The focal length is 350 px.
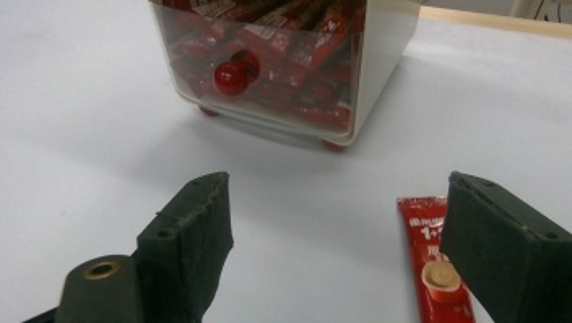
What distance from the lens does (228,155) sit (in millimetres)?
223

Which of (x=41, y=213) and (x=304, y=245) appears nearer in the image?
(x=304, y=245)

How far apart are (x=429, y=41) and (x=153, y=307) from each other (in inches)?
13.06

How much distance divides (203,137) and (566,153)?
0.753ft

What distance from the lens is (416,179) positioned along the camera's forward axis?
0.20 m

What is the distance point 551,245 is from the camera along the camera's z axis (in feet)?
0.20

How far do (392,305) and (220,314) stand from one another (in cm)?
7.4

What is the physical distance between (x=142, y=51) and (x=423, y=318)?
314 millimetres

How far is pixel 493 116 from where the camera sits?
0.24m

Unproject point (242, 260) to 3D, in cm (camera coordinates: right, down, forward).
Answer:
(-2.0, 4.7, 16.8)

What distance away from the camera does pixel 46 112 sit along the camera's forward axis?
0.27 metres

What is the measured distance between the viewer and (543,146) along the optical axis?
0.21m

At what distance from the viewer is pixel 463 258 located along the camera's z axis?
85 mm

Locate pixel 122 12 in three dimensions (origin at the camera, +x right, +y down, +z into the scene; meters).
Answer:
(-0.179, -0.164, 0.399)

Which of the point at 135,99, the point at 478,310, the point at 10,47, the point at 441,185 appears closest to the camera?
the point at 478,310

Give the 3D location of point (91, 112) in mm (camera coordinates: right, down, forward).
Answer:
(-140, -35, 263)

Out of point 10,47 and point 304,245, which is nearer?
point 304,245

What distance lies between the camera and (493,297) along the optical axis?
2.91 inches

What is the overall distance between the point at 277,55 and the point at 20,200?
0.540 feet

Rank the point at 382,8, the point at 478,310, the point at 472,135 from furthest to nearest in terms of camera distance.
1. the point at 472,135
2. the point at 382,8
3. the point at 478,310

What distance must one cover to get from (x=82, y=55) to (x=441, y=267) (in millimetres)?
340

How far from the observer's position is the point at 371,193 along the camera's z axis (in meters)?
0.19
